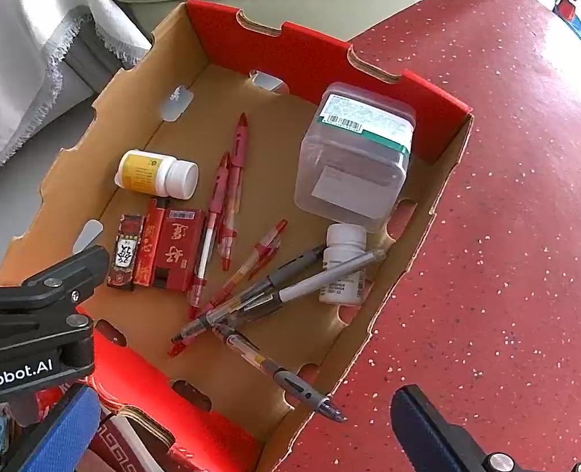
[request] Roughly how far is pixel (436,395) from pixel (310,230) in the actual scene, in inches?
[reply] About 6.5 inches.
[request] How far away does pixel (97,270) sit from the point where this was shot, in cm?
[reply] I'd say 13.1 centimeters.
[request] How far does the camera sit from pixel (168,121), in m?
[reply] 0.306 meters or so.
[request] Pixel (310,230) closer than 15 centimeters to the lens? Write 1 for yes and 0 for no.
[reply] 0
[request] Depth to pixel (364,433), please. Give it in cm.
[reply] Estimated at 23.9 centimeters.
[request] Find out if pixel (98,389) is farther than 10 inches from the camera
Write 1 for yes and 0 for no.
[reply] 0
